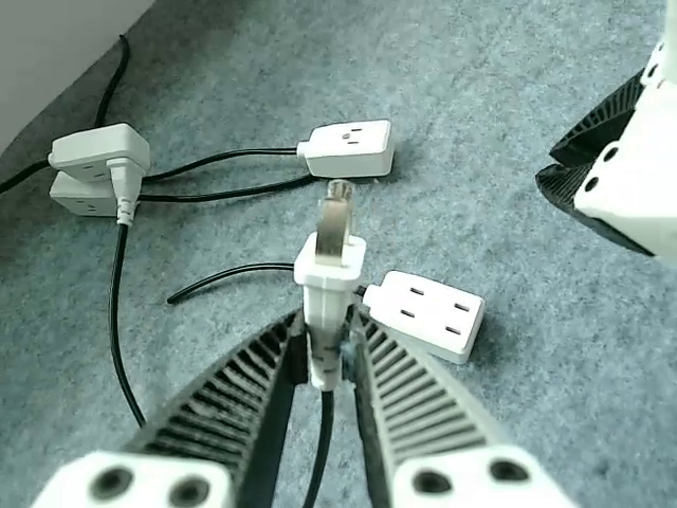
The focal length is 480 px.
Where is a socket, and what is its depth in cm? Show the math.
Position in the image: (430, 313)
Edge pixels: (366, 290), (476, 334)
Size in the image = sqrt((476 - 366)**2 + (334 - 290)**2) = 118 px
Physical size ~ 5.7 cm
Depth = focal length * physical size / size in the image = 480 * 5.7 / 118 = 23.2 cm
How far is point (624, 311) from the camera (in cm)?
22.1
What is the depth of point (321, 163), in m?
0.279
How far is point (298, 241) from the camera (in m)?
0.281
